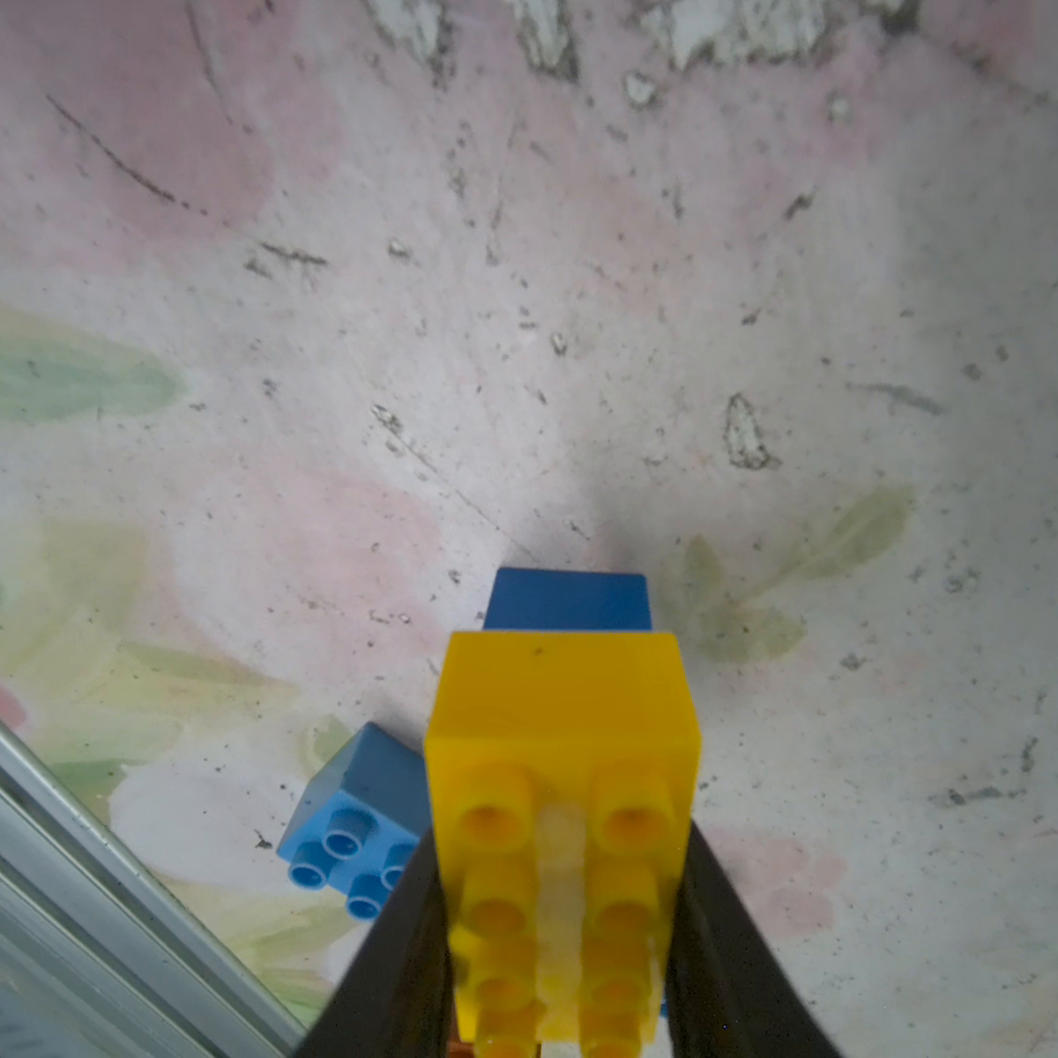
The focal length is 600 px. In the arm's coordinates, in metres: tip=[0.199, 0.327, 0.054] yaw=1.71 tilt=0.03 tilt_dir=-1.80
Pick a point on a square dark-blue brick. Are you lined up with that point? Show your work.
Square dark-blue brick: at (569, 600)
Where the gripper would land: (553, 858)
Error right in the image ~ 0.001 m
Error up in the image ~ 0.021 m
Image right, in the arm's axes = (cos(yaw), sin(yaw)) = (cos(1.71), sin(1.71)) = (-0.139, 0.990)
Image up, in the arm's axes = (-sin(yaw), cos(yaw)) = (-0.990, -0.139)
Move = error right * image right + error up * image up = 0.001 * (-0.139, 0.990) + 0.021 * (-0.990, -0.139) = (-0.021, -0.002) m
New position = tip + move = (0.199, 0.327) + (-0.021, -0.002) = (0.178, 0.325) m
Distance to move = sqrt((-0.021)**2 + (-0.002)**2) = 0.021 m
Lined up (within 0.02 m)? 0.021 >= 0.02, so no
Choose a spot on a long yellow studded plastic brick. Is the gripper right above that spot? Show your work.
Long yellow studded plastic brick: at (562, 704)
Where the gripper would land: (553, 858)
Error right in the image ~ 0.001 m
Error up in the image ~ 0.035 m
Image right, in the arm's axes = (cos(yaw), sin(yaw)) = (cos(1.71), sin(1.71)) = (-0.139, 0.990)
Image up, in the arm's axes = (-sin(yaw), cos(yaw)) = (-0.990, -0.139)
Move = error right * image right + error up * image up = 0.001 * (-0.139, 0.990) + 0.035 * (-0.990, -0.139) = (-0.035, -0.004) m
New position = tip + move = (0.199, 0.327) + (-0.035, -0.004) = (0.164, 0.323) m
Distance to move = sqrt((-0.035)**2 + (-0.004)**2) = 0.035 m
Lined up (within 0.02 m)? 0.035 >= 0.02, so no
